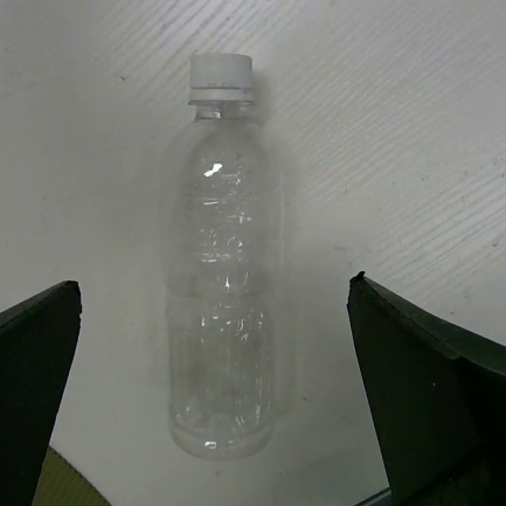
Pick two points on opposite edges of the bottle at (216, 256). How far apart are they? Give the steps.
Real size ≈ 7.0 cm
Edge pixels: (165, 256), (281, 256)
Size in the image = 281 − 165 = 116 px
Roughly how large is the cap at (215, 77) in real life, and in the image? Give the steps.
Real size ≈ 2.9 cm
Edge pixels: (191, 77), (251, 77)
Size in the image = 251 − 191 = 60 px
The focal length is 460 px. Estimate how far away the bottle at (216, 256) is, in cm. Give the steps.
Distance = focal length × real size / size in the image = 460 × 7.0 / 116 = 27.8 cm
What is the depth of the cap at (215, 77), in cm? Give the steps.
Distance = focal length × real size / size in the image = 460 × 2.9 / 60 = 22.2 cm
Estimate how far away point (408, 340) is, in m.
0.098
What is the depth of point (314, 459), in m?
0.304
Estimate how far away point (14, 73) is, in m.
0.267
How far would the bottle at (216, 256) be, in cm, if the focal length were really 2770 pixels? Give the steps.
Distance = focal length × real size / size in the image = 2770 × 7.0 / 116 = 167.2 cm
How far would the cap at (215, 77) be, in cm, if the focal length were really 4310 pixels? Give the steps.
Distance = focal length × real size / size in the image = 4310 × 2.9 / 60 = 208.3 cm
